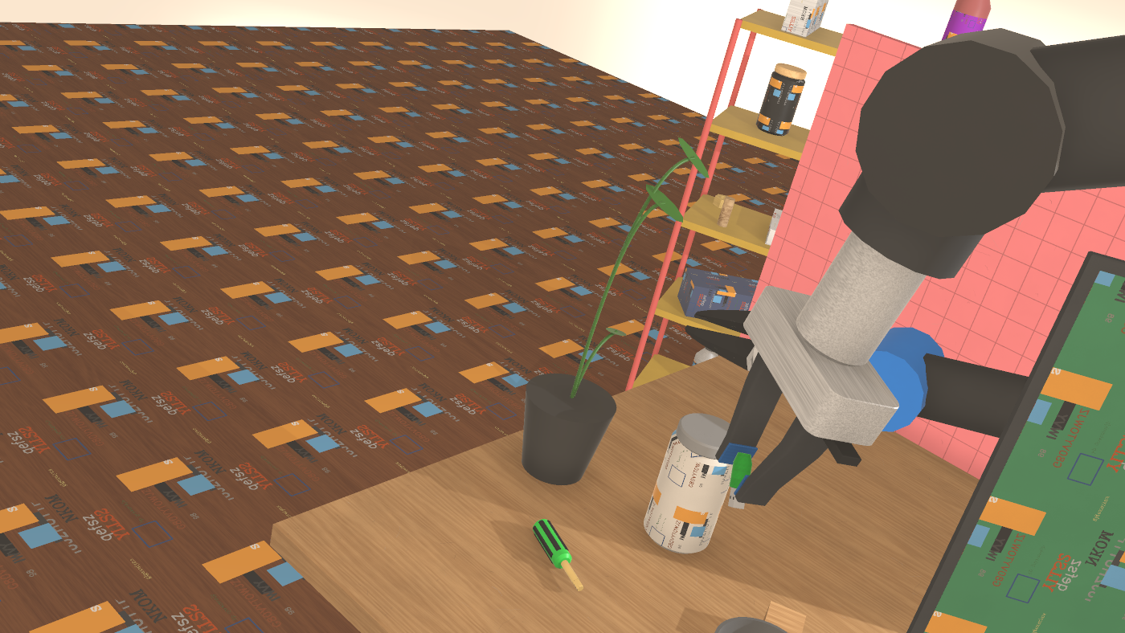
Of the point at (698, 121) and the plug at pixel (738, 476), the one nearer the lens is the plug at pixel (738, 476).
The direct distance between the screwdriver at pixel (555, 549) and the jar at pixel (689, 486) works out to 0.15 m.
Relative to the camera, the point at (595, 394) sits at a depth of 1.24 m.
Looking at the jar at pixel (689, 486) and the point at (848, 136), the camera sits closer to the jar at pixel (689, 486).
The point at (595, 386) has a depth from the camera of 1.26 m.
Looking at the point at (35, 146) and the point at (574, 526), the one further back is the point at (35, 146).
The depth of the point at (641, 503) is 1.24 m.
The distance from the camera to the screwdriver at pixel (555, 549) is 1.09 m.
